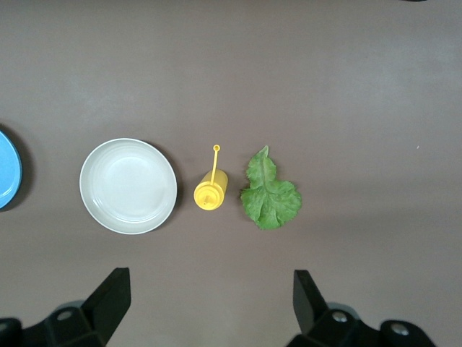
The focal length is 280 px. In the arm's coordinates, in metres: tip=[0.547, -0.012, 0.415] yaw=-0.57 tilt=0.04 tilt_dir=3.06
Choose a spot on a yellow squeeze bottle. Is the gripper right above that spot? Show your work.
Yellow squeeze bottle: at (211, 191)
Where the gripper would land: (232, 176)
Gap right in the picture ≈ -0.029 m
Gap up in the picture ≈ -0.001 m
Picture right, in the arm's axes = (cos(yaw), sin(yaw)) = (cos(-0.57), sin(-0.57)) = (0.842, -0.540)
Picture up, in the arm's axes = (-sin(yaw), cos(yaw)) = (0.540, 0.842)
Move = gap right · picture right + gap up · picture up = -0.029 · (0.842, -0.540) + (-0.001) · (0.540, 0.842) = (-0.025, 0.015) m
Target = tip + move = (0.547, -0.012) + (-0.025, 0.015) = (0.522, 0.003) m
Length of the move = √((-0.025)² + 0.015²) = 0.029 m
Lined up (within 0.02 m)? 0.029 ≥ 0.02, so no
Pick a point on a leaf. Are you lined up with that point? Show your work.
Leaf: at (271, 202)
Where the gripper would land: (232, 176)
Gap right in the picture ≈ 0.081 m
Gap up in the picture ≈ -0.052 m
Picture right, in the arm's axes = (cos(yaw), sin(yaw)) = (cos(-0.57), sin(-0.57)) = (0.842, -0.540)
Picture up, in the arm's axes = (-sin(yaw), cos(yaw)) = (0.540, 0.842)
Move = gap right · picture right + gap up · picture up = 0.081 · (0.842, -0.540) + (-0.052) · (0.540, 0.842) = (0.040, -0.088) m
Target = tip + move = (0.547, -0.012) + (0.040, -0.088) = (0.587, -0.100) m
Length of the move = √(0.040² + (-0.088)²) = 0.097 m
Lined up (within 0.02 m)? 0.097 ≥ 0.02, so no
